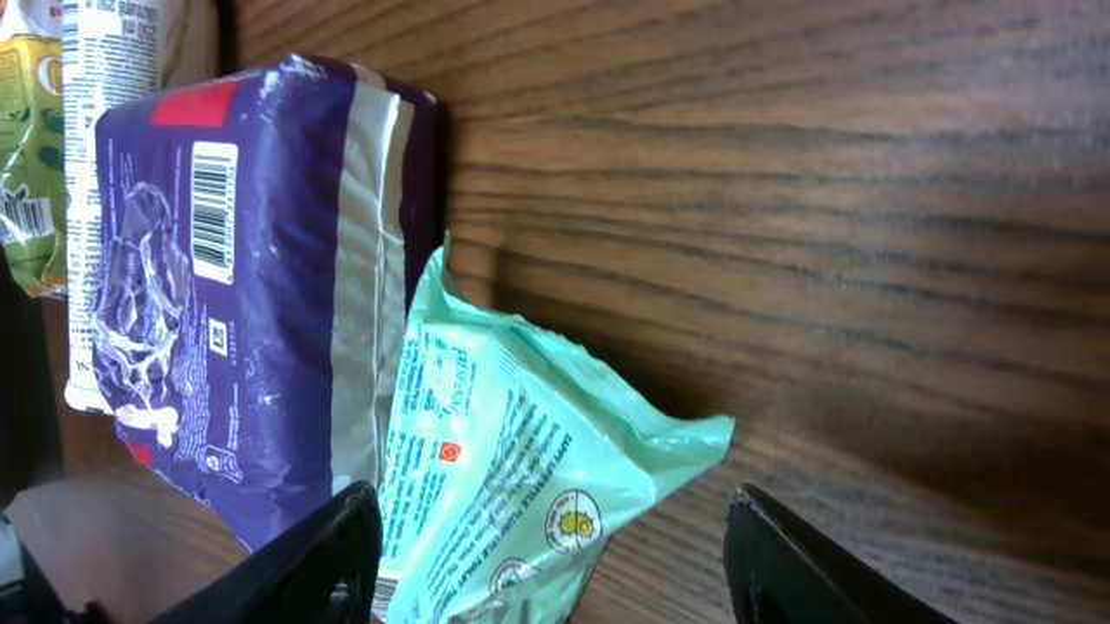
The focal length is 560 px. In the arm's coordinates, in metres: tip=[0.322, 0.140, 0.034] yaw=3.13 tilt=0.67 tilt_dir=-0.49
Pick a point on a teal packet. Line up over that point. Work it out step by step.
Teal packet: pixel (533, 451)
Where the gripper would land: (598, 481)
Offset right in the picture ≈ -0.015 m
Offset up in the picture ≈ 0.003 m
Picture right, in the arm's axes = (cos(yaw), sin(yaw)) = (cos(3.13), sin(3.13)) = (-1.000, 0.012)
Picture up, in the arm's axes = (-sin(yaw), cos(yaw)) = (-0.012, -1.000)
Move = offset right × picture right + offset up × picture up = -0.015 × (-1.000, 0.012) + 0.003 × (-0.012, -1.000) = (0.015, -0.003) m
Target = tip + move = (0.322, 0.140) + (0.015, -0.003) = (0.337, 0.137) m
Length of the move = √(0.015² + (-0.003)²) = 0.015 m
Already lined up (within 0.02 m)? 0.015 < 0.02, so yes
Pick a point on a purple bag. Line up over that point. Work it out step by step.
Purple bag: pixel (267, 165)
Where the gripper would land: (598, 481)
Offset right in the picture ≈ -0.074 m
Offset up in the picture ≈ 0.062 m
Picture right, in the arm's axes = (cos(yaw), sin(yaw)) = (cos(3.13), sin(3.13)) = (-1.000, 0.012)
Picture up, in the arm's axes = (-sin(yaw), cos(yaw)) = (-0.012, -1.000)
Move = offset right × picture right + offset up × picture up = -0.074 × (-1.000, 0.012) + 0.062 × (-0.012, -1.000) = (0.073, -0.063) m
Target = tip + move = (0.322, 0.140) + (0.073, -0.063) = (0.395, 0.077) m
Length of the move = √(0.073² + (-0.063)²) = 0.096 m
Already lined up (within 0.02 m)? 0.096 ≥ 0.02, so no
